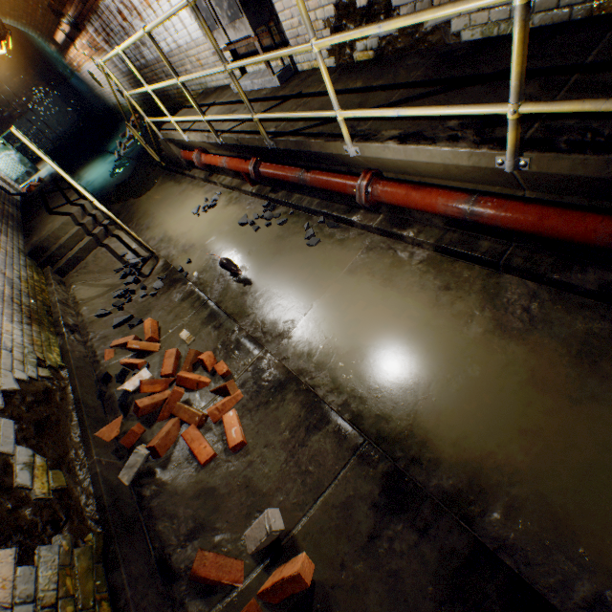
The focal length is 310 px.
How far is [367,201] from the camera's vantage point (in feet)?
9.63

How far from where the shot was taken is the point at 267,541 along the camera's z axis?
1.80 metres

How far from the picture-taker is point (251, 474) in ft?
7.11

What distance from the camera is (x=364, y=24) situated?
3133 mm

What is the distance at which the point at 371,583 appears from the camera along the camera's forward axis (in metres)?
1.59

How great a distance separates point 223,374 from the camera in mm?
2781

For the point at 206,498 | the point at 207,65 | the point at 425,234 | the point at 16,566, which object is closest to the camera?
the point at 16,566

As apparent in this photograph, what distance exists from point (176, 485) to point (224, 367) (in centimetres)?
96

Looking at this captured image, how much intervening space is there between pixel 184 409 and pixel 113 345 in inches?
60.0

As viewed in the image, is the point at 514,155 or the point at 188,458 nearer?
the point at 514,155

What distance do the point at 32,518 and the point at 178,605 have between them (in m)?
0.91

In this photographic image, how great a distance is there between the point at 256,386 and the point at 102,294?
3.38 metres

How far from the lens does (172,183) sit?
23.0 feet

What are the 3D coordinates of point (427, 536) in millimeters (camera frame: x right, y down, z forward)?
(650, 1231, 1631)

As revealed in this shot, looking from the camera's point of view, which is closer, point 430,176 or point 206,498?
point 206,498

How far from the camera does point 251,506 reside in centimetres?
200

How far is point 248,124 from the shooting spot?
393 cm

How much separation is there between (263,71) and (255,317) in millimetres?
3877

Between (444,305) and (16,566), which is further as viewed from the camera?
(444,305)

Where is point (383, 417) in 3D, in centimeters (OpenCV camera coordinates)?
(56, 80, 219)

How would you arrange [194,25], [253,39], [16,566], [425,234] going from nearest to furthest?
[16,566], [425,234], [253,39], [194,25]

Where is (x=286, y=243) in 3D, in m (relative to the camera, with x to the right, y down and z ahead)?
(-0.25, -0.79, 3.85)

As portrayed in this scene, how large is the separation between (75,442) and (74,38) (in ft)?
40.1
